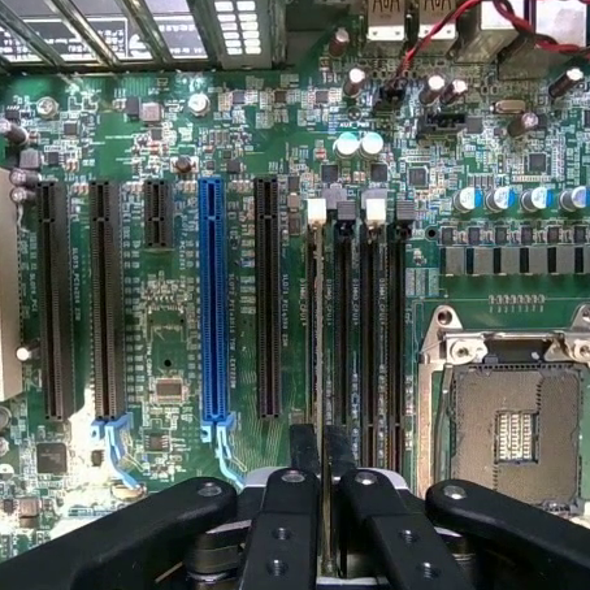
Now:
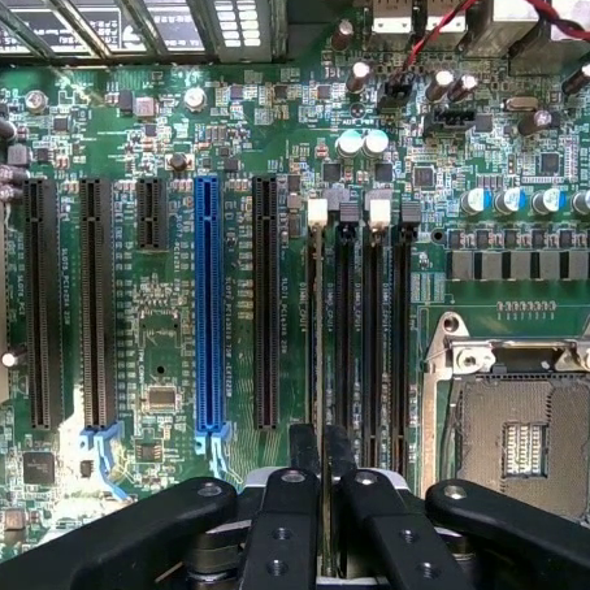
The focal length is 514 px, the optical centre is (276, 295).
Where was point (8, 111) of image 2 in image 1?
[20, 117]
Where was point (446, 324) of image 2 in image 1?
[440, 317]
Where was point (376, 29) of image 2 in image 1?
[370, 36]
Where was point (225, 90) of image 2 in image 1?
[227, 95]
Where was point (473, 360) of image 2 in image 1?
[466, 351]
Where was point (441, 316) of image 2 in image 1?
[435, 309]
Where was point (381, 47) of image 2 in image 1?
[376, 53]
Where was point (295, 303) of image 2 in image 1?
[296, 298]
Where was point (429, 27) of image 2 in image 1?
[421, 35]
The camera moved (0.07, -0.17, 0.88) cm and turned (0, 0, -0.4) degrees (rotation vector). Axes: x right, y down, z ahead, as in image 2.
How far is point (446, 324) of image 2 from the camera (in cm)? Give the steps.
Match in image 1: (440, 317)
Lens distortion: small
Corrected for the turn = (440, 317) rotated by (0, 0, 0.4) degrees = (440, 318)
Disparity in x = 440 - 446 = -6 px, too small to triangulate
Depth by eye ≈ 18.7 cm
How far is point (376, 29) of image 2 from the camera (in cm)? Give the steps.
Match in image 1: (370, 36)
Lens distortion: small
Corrected for the turn = (370, 36) rotated by (0, 0, 0.4) degrees = (372, 37)
Disparity in y = 37 - 29 = 8 px, too small to triangulate
Depth by eye ≈ 16.7 cm
